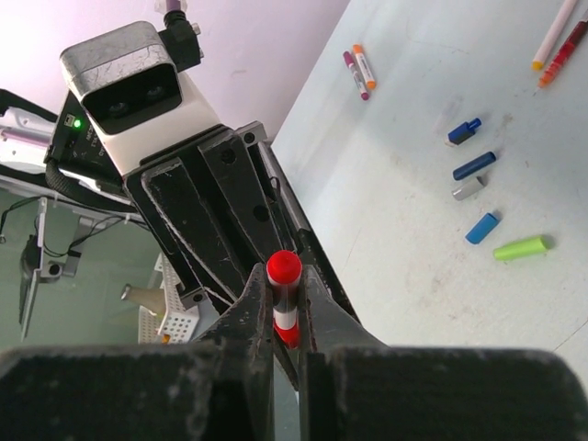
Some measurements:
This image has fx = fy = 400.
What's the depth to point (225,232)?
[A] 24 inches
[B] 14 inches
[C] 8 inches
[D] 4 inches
[C]
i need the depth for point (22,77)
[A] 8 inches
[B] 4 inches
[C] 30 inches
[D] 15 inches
[C]
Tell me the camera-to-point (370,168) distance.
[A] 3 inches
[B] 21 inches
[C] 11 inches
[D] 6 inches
[B]
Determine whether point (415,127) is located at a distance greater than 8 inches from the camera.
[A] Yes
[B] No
[A]
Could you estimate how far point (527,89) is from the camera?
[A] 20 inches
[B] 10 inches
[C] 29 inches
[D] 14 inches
[D]
